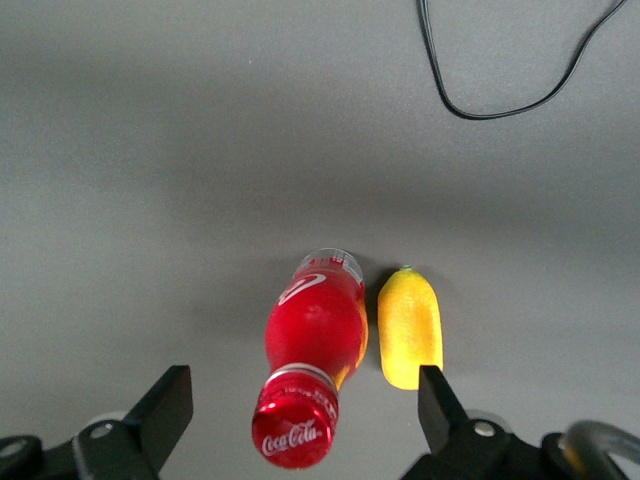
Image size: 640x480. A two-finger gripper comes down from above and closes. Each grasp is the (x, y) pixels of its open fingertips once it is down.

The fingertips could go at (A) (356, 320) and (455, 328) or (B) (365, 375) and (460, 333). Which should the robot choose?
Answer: B

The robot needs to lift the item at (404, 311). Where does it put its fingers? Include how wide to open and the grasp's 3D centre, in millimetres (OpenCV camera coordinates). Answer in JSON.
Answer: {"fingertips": [[366, 361], [450, 308]], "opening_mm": 73, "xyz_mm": [61, 70, 282]}

